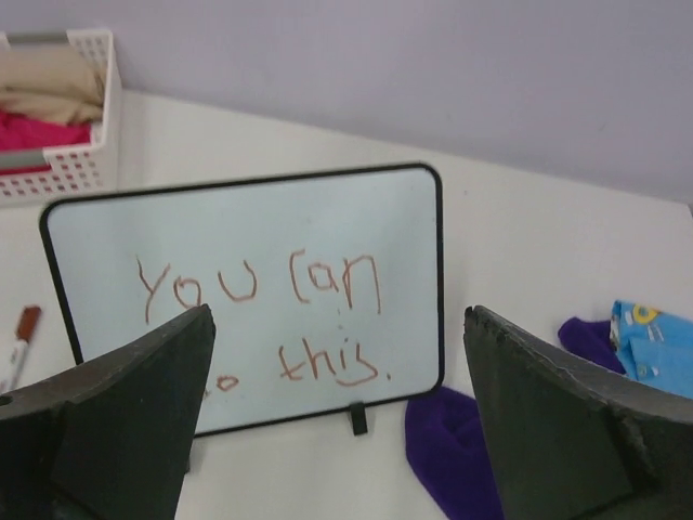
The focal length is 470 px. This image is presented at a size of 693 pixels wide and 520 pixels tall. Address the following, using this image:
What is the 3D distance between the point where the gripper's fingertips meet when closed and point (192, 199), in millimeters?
226

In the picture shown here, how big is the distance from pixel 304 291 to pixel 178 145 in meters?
0.409

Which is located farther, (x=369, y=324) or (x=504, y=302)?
(x=504, y=302)

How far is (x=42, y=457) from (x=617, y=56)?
0.697 m

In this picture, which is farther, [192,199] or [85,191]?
[85,191]

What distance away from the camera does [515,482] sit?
106 millimetres

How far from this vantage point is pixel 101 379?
3.36 inches

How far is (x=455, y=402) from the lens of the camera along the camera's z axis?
44.0 centimetres

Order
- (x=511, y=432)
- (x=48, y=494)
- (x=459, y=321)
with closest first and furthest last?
1. (x=48, y=494)
2. (x=511, y=432)
3. (x=459, y=321)

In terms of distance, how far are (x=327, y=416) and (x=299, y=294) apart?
0.442 feet

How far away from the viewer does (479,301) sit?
536 millimetres

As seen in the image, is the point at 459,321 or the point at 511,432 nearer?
the point at 511,432

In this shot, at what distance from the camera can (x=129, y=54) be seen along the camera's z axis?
712mm

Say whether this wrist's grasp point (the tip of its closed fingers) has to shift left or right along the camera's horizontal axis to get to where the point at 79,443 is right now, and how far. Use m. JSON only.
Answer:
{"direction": "left", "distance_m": 0.039}

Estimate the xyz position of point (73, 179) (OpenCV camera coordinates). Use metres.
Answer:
(-0.329, -0.097, 0.558)

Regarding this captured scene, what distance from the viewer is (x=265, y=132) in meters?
0.705

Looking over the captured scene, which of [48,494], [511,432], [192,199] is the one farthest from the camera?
[192,199]

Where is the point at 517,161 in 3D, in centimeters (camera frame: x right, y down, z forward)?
(25.9, -14.9, 71.3)

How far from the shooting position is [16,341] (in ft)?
1.486

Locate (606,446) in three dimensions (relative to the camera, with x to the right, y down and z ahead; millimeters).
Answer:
(39, 28, 70)

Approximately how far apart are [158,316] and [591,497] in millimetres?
336

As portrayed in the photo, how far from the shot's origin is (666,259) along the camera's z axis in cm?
60.7

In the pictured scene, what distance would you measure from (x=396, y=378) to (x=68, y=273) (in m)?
0.275

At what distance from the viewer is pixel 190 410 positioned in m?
0.124

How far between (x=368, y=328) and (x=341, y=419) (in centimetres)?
10.2

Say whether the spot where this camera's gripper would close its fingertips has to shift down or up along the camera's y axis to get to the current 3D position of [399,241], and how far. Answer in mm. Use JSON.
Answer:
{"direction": "up", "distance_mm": 33}

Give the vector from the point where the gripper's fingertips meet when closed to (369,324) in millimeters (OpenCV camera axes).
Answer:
(23, 37, 244)
